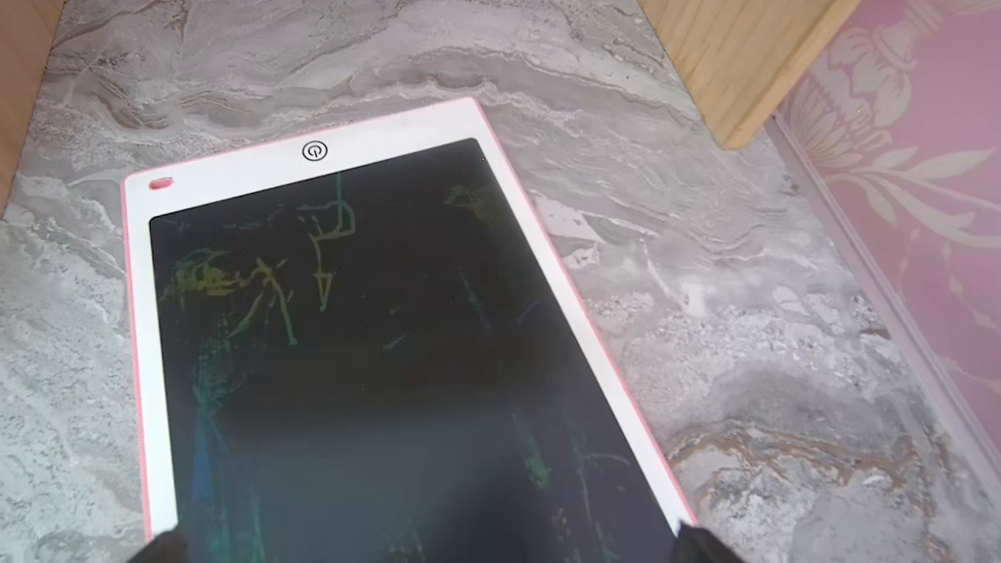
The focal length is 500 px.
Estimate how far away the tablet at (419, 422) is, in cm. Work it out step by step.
Actual size ≈ 19.5 cm
Endpoints: (141, 442), (635, 408)
Size in the image = √((635 - 141)² + (442 - 408)²) = 495 px
Distance = focal length · actual size / size in the image = 500 · 19.5 / 495 = 19.7 cm
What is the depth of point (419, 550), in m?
0.18
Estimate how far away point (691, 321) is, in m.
0.23
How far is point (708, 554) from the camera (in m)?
0.08
